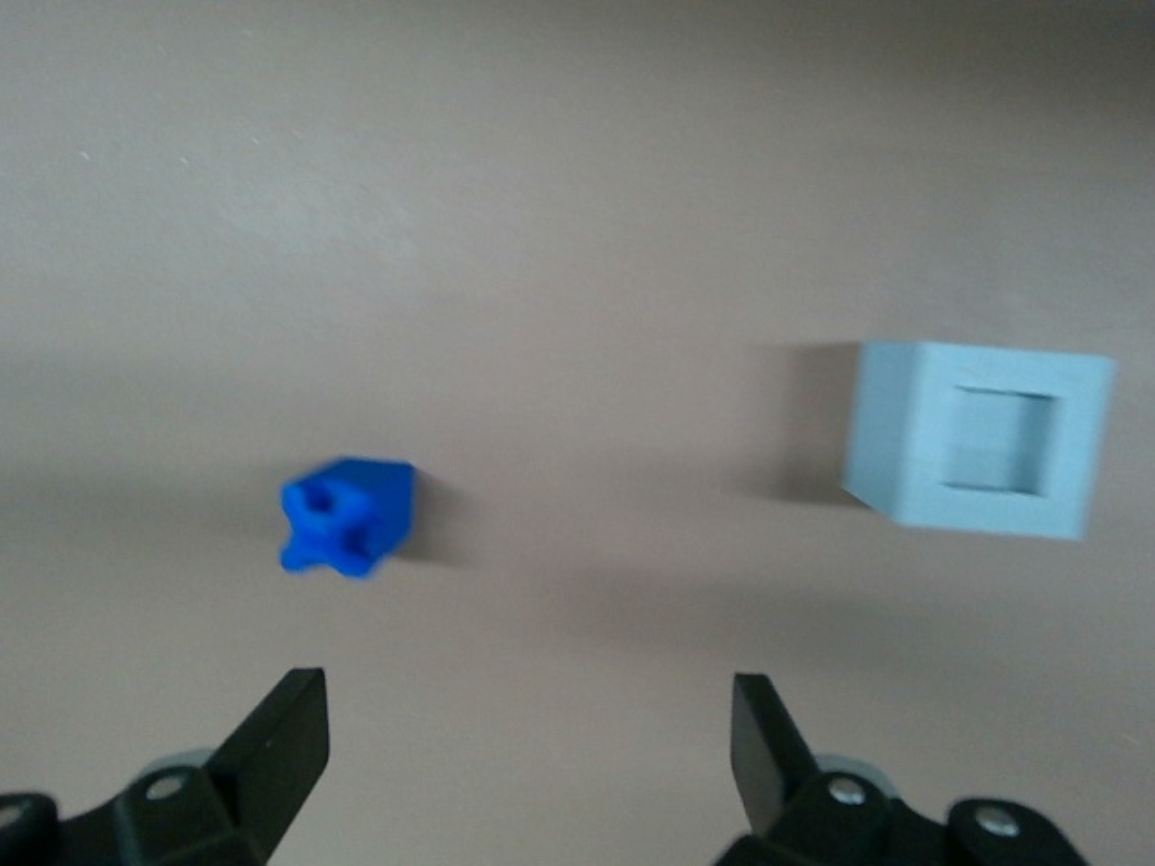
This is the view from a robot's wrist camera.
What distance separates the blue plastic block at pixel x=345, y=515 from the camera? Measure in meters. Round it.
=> 0.34 m
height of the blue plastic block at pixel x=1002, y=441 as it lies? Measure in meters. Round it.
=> 0.08 m
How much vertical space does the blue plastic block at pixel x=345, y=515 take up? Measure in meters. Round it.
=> 0.09 m
